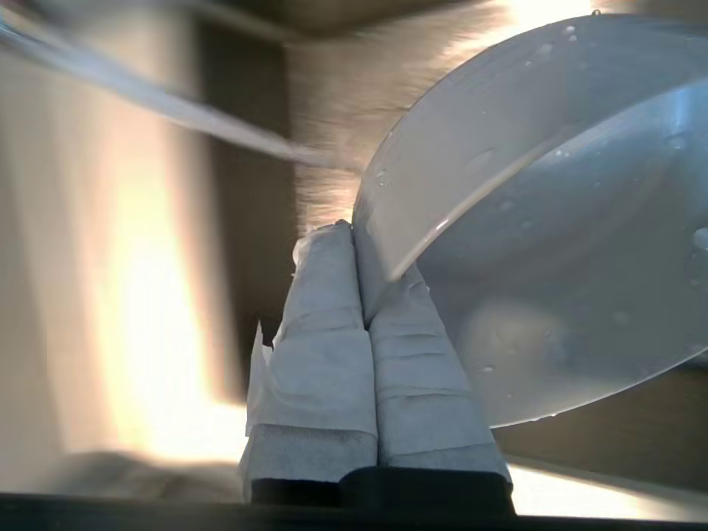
Input: distance from camera to the point at 222,482?
(a) 86.0 cm
(b) 17.9 cm
(c) 30.2 cm
(d) 51.0 cm
Output: (d) 51.0 cm
Input: Please identify which of the point at 644,426 and the point at 40,307 is nearest the camera.
(a) the point at 40,307
(b) the point at 644,426
Output: (b) the point at 644,426
Input: Checking: how far is the point at 59,198 from my camera right now?
(a) 104.1 cm
(b) 213.7 cm
(c) 438.6 cm
(d) 50.7 cm
Output: (d) 50.7 cm
Input: Compute the depth of the point at 77,154 in camera coordinates.
(a) 25.4 cm
(b) 13.0 cm
(c) 49.7 cm
Output: (c) 49.7 cm
Input: Tell me the distance between the point at 211,51 and the point at 77,154.
(a) 33.7 cm
(b) 110.6 cm
(c) 61.1 cm
(d) 18.6 cm
Output: (d) 18.6 cm
Input: From the point at 59,198, how far is the point at 40,307?
(a) 7.5 cm
(b) 12.7 cm
Output: (b) 12.7 cm
